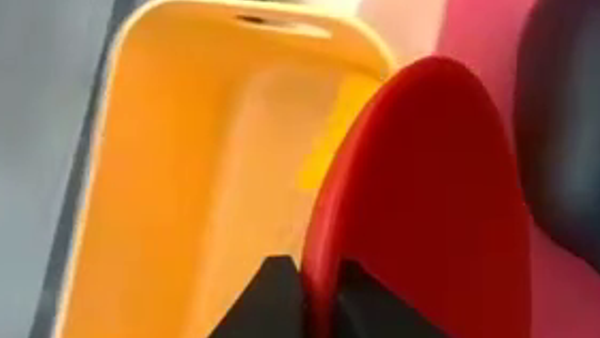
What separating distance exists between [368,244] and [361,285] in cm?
2.6

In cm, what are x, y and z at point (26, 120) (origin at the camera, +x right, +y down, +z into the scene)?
(-79.0, -13.9, 194.0)

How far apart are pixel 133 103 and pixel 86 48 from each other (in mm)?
1633

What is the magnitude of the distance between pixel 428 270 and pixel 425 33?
0.196 meters

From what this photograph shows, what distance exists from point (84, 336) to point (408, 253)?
22.5 centimetres

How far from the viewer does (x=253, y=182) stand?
1.147 feet

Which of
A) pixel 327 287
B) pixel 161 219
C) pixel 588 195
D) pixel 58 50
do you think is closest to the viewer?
pixel 327 287

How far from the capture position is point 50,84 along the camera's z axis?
1.899 meters

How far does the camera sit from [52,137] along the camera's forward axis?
73.64 inches

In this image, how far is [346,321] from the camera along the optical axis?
0.085 m

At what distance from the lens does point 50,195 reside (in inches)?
72.94

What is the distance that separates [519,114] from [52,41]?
6.129 feet

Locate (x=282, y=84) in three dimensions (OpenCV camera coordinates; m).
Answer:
(-0.009, -0.040, 0.333)

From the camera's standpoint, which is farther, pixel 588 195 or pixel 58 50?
pixel 58 50

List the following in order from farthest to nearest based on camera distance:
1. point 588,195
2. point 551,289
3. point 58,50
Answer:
point 58,50
point 551,289
point 588,195

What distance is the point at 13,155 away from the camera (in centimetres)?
195.7

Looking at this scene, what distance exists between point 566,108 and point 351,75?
0.102m

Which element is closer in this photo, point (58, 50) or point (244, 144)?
point (244, 144)

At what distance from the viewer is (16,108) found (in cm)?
197.9

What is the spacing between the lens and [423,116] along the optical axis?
0.128 meters

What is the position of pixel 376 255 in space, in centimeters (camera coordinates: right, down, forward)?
(1.3, 1.5, 12.4)

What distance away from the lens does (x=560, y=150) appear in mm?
233

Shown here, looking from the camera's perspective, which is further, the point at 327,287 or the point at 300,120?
the point at 300,120
